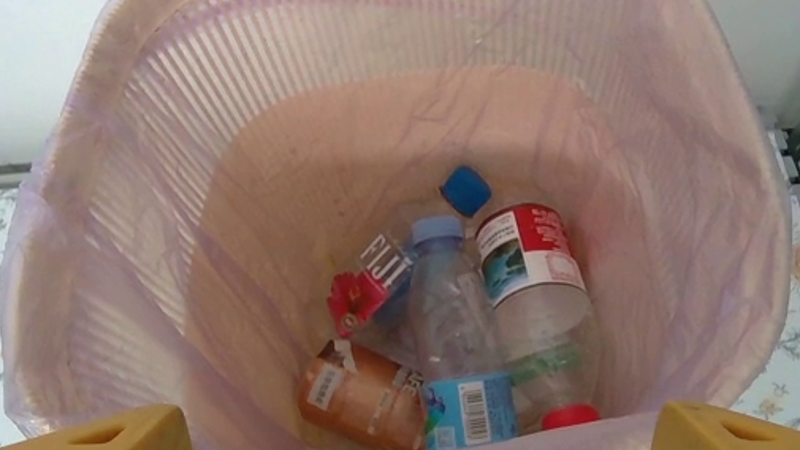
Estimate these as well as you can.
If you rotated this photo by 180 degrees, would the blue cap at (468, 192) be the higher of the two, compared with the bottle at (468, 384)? no
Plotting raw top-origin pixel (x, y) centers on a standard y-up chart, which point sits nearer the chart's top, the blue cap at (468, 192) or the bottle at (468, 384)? the bottle
